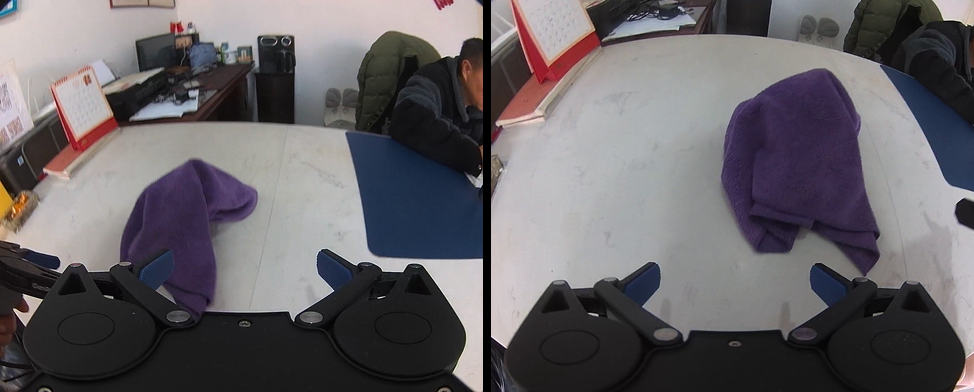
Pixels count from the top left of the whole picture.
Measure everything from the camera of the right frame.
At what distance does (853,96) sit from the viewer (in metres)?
0.362

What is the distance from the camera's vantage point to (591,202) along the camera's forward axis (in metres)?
0.241

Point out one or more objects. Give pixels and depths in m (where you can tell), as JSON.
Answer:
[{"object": "red calendar", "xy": [552, 32]}, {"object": "white table", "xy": [620, 158], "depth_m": 0.274}, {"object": "towel", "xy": [796, 164], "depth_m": 0.209}]

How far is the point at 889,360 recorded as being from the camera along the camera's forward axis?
3.8 centimetres

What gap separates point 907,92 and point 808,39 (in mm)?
1572

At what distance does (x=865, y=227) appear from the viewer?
21.8 cm

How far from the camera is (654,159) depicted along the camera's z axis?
0.273 metres

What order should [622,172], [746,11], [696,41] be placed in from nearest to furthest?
1. [622,172]
2. [696,41]
3. [746,11]

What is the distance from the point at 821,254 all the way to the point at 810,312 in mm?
60

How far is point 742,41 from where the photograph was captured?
1.479ft

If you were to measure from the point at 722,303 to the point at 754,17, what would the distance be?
1730 millimetres

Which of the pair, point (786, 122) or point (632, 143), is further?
point (632, 143)

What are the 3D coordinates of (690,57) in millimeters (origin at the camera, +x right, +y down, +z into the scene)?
(-84, -276, 405)

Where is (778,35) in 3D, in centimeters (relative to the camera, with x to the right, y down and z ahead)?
(36.2, -131.6, 155.6)

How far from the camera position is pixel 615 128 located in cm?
30.1

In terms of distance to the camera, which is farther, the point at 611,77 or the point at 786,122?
the point at 611,77

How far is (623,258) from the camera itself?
0.211 metres

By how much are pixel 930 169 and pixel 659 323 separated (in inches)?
16.81
